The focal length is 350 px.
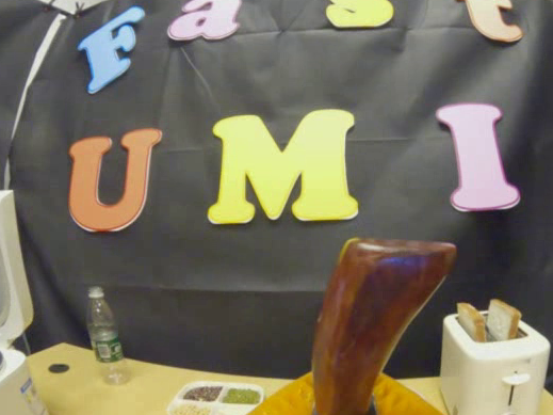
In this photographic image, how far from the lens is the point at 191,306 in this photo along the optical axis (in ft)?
2.563

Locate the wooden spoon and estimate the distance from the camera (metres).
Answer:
(363, 350), 0.080 metres

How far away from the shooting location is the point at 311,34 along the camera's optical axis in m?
0.857

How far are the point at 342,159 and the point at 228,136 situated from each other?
0.296 metres

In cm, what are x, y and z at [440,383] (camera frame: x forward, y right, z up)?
(47.8, 28.1, -35.6)

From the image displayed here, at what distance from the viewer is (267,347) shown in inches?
29.07

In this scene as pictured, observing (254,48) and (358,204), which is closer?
(358,204)

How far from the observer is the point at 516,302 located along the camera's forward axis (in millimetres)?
626

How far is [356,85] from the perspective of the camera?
807mm

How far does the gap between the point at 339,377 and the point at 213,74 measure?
956 mm

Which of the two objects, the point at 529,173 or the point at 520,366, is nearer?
the point at 520,366

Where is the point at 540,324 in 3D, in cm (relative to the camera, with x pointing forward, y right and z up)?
(59.9, 63.7, -32.0)

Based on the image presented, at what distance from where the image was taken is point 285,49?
86.5 centimetres

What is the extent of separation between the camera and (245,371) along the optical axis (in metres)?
0.741

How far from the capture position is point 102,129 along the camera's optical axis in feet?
2.894

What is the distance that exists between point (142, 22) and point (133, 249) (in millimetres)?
852

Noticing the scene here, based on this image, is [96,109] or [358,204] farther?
[96,109]

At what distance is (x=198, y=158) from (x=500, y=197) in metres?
0.737
